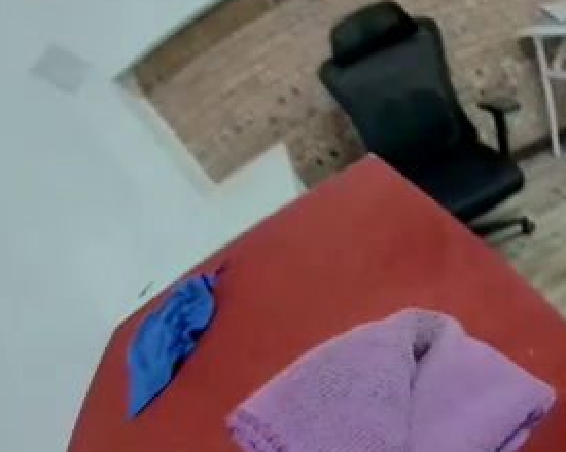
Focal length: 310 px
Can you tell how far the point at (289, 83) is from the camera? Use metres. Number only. 1.600
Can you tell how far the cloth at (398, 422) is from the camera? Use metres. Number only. 0.074
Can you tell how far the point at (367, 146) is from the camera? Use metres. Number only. 1.351
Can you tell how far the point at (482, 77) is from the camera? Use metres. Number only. 1.562
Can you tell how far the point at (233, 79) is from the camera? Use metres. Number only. 1.591
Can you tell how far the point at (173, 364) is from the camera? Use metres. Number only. 0.464
